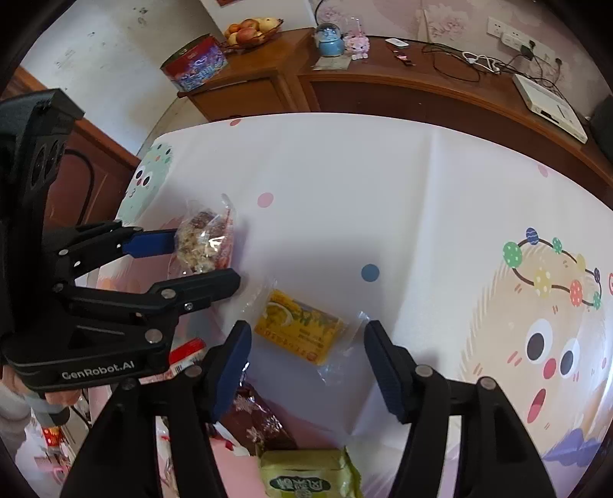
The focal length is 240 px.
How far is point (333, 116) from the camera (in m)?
0.17
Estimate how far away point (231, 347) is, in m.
0.09
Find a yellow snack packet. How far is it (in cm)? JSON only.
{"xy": [299, 330], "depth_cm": 12.7}
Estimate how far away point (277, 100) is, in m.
0.66
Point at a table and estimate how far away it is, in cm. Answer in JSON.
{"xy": [345, 161], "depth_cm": 15.1}
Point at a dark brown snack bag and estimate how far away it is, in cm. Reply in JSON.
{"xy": [257, 418], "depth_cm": 11.4}
